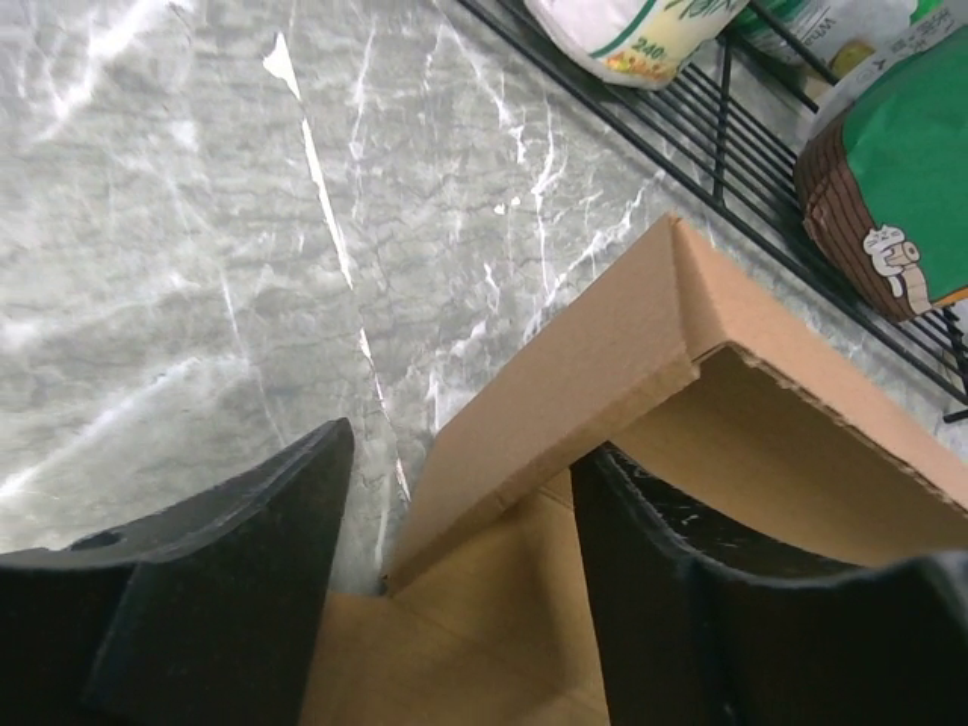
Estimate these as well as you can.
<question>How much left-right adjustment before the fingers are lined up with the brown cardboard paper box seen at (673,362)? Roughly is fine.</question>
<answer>Roughly 35 mm right for the brown cardboard paper box.</answer>
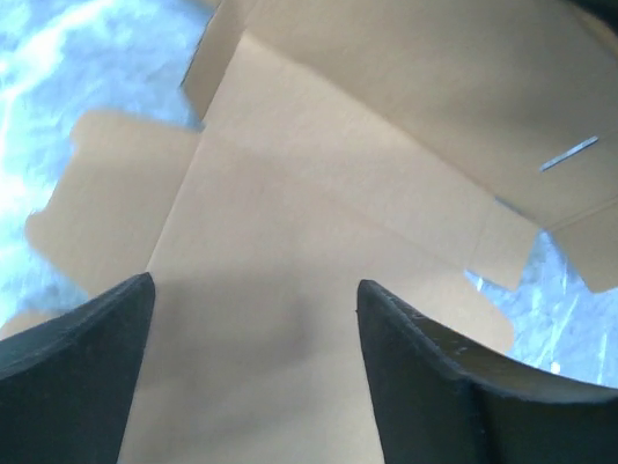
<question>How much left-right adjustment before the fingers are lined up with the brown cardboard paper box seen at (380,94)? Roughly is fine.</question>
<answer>Roughly 60 mm right for the brown cardboard paper box.</answer>
